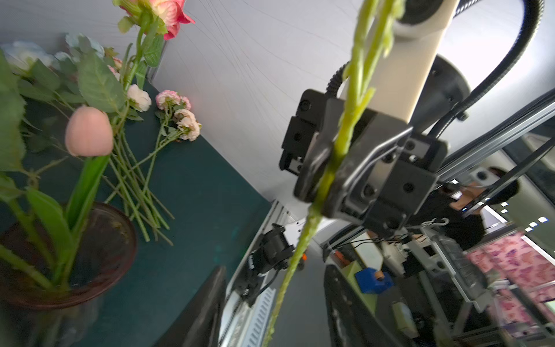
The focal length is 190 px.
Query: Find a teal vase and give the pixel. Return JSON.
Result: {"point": null}
Query: What's the distance to point (x=128, y=194) from the camera position (inches)? Return JSON.
Result: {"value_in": 17.6}
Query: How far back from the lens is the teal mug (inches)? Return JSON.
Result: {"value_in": null}
